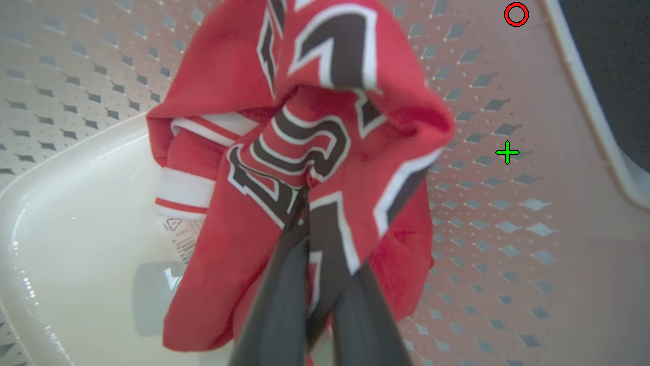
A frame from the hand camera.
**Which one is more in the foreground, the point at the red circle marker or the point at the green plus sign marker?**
the point at the red circle marker

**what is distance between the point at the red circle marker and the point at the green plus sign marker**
5.7 cm

